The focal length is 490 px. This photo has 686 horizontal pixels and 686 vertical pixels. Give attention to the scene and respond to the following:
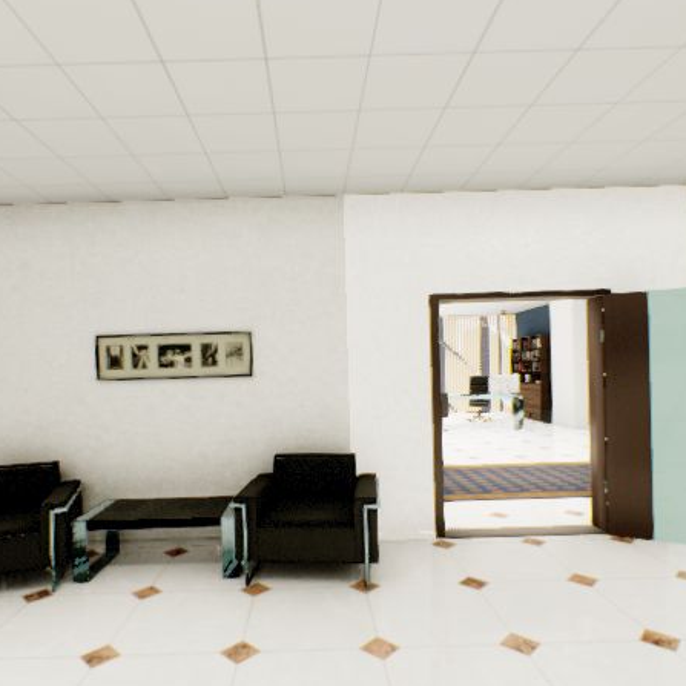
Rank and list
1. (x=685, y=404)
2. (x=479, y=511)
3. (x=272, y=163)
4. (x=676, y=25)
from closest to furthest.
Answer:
(x=676, y=25) < (x=272, y=163) < (x=685, y=404) < (x=479, y=511)

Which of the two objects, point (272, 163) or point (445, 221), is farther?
point (445, 221)

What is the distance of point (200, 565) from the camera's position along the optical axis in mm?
3656

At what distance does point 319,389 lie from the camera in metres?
4.25

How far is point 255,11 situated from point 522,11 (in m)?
1.13

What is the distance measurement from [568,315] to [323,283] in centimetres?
885

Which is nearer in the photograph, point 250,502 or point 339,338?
point 250,502

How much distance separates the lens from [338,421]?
4248mm

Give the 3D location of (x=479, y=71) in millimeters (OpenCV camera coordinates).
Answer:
(686, -1376, 2660)

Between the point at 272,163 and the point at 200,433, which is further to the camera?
the point at 200,433

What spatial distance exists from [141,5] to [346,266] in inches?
100

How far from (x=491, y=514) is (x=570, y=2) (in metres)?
4.17

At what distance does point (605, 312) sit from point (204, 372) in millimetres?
3475

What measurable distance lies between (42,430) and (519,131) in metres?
4.37

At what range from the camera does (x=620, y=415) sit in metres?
4.30

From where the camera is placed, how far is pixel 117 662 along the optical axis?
2.39 metres

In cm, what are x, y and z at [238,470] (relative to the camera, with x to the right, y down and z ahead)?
(-92, 112, 416)

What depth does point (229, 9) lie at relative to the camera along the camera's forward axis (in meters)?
2.10

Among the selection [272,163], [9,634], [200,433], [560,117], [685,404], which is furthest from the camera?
[685,404]

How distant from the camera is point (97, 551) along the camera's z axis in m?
3.95

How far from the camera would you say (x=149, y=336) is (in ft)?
13.7

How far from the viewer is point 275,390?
4.22 meters

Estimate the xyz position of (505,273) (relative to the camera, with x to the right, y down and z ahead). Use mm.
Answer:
(1395, -580, 4420)
